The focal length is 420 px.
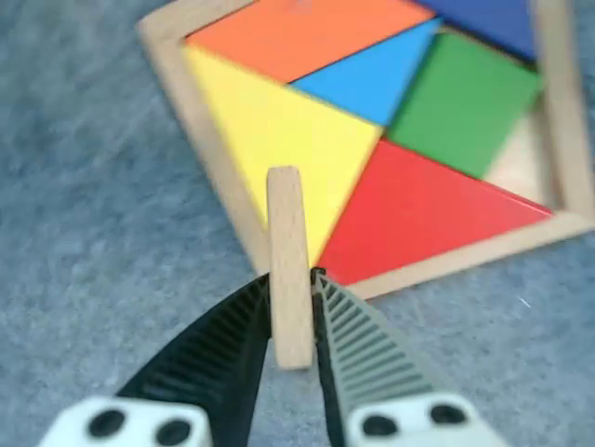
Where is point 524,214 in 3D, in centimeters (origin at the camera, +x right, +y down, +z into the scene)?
(7.8, -0.3, 14.4)

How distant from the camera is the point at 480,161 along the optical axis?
0.447ft

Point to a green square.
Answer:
[465, 103]

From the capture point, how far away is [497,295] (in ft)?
0.540

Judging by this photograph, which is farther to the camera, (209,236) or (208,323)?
(209,236)

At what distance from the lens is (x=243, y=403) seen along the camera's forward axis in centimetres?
9.3

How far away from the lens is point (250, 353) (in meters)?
0.098

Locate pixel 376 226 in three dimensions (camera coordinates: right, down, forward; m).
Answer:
(0.028, 0.001, 0.149)

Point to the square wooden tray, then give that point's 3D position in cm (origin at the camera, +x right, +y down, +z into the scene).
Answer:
(200, 130), at (-3.3, -3.1, 14.2)

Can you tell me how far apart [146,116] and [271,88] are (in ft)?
0.167

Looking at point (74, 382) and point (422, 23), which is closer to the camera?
point (422, 23)

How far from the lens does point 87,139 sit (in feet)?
0.518

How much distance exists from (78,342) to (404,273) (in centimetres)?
15.0

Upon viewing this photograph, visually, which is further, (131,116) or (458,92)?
(131,116)

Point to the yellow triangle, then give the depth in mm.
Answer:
(280, 130), 139 mm

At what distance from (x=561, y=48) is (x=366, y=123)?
0.060 meters

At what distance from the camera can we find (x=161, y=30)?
0.129 m

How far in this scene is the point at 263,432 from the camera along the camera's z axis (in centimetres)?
20.6

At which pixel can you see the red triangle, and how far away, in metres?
[418,209], 0.145 metres

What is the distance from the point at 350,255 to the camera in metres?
0.155

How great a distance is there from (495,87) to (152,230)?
133 mm

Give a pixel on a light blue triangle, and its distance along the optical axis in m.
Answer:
(372, 78), 0.129 m
